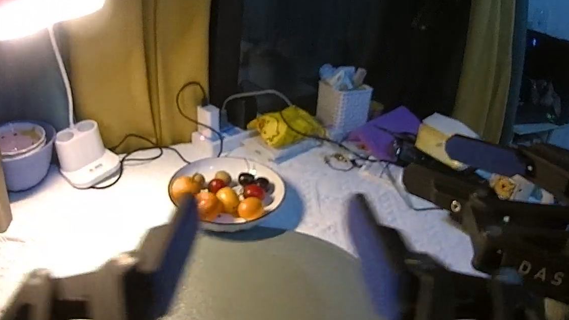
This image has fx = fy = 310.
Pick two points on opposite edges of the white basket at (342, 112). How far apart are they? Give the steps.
True size ≈ 12.3 cm
Edge pixels: (317, 106), (368, 111)
Apparent size = √((368 - 317)² + (111 - 106)²) = 51 px
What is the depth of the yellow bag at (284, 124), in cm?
62.0
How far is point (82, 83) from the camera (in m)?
0.474
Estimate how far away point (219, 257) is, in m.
0.353
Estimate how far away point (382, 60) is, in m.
1.132
